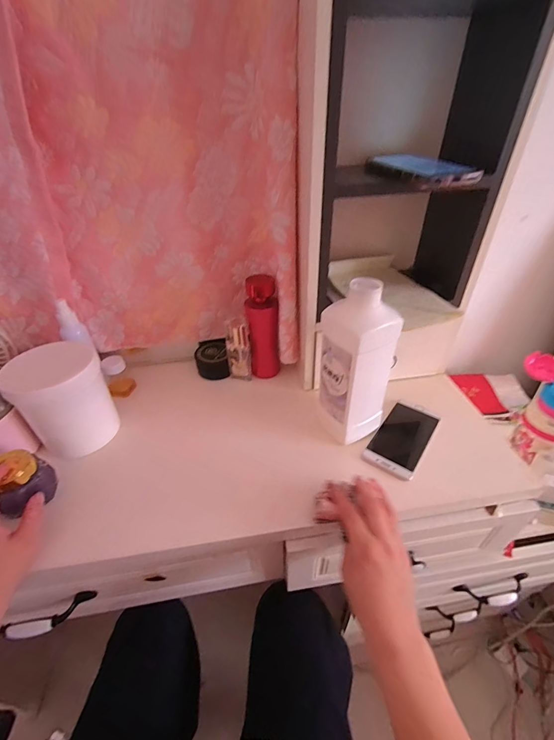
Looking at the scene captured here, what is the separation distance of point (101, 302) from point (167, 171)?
0.24 m

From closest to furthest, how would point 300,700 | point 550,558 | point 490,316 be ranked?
1. point 300,700
2. point 550,558
3. point 490,316

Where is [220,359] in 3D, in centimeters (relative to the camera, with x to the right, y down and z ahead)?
(-10.4, -1.9, 61.0)

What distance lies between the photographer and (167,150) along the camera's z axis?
44.8 cm

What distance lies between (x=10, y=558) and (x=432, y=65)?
77.8 cm

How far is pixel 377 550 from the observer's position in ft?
1.12

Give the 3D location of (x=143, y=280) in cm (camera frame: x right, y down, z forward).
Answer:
(-22.2, -15.0, 55.2)

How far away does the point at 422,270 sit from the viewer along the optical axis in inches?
23.30

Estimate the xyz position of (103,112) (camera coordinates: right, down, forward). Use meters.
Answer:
(-0.215, -0.318, 0.410)

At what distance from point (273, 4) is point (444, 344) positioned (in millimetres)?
505

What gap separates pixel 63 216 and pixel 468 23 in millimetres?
589

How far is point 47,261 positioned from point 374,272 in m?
0.51

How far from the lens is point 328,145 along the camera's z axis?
0.37 m

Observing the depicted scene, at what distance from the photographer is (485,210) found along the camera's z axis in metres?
0.45

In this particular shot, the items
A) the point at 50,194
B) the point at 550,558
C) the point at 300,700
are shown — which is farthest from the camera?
the point at 550,558

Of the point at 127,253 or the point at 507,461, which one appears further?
the point at 127,253

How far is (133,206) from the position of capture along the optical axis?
48.0 centimetres

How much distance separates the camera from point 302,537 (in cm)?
41.4

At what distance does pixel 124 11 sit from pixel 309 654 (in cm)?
90.6

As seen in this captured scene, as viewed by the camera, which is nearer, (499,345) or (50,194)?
(50,194)

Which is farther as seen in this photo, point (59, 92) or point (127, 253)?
point (127, 253)

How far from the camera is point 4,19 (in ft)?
1.11

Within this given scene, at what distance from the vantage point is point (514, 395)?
0.78 meters
